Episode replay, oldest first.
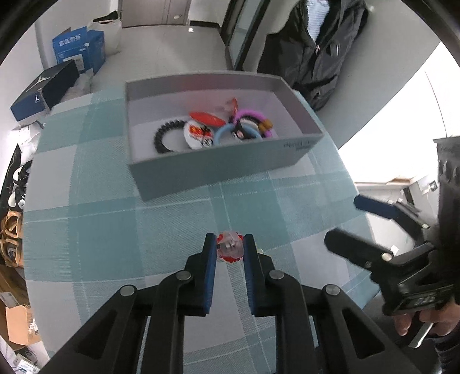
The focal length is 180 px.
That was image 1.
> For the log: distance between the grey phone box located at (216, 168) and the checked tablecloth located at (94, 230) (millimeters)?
124
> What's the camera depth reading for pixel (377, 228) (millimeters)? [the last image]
822
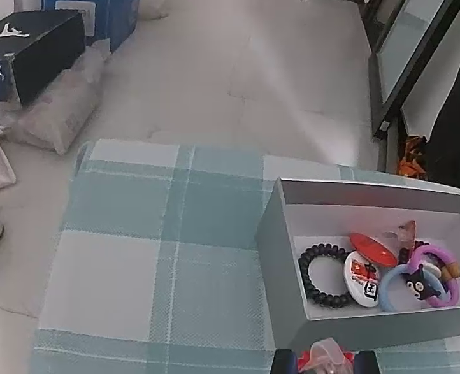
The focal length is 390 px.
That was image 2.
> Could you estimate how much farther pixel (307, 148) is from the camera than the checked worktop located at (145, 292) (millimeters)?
824
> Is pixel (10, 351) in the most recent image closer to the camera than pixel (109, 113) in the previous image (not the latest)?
nope
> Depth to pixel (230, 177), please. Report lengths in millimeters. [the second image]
328
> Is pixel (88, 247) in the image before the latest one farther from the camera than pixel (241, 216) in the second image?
nope
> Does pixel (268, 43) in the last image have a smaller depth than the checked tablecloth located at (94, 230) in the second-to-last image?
nope
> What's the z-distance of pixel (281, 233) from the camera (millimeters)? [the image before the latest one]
177
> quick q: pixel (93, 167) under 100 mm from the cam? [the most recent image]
nope
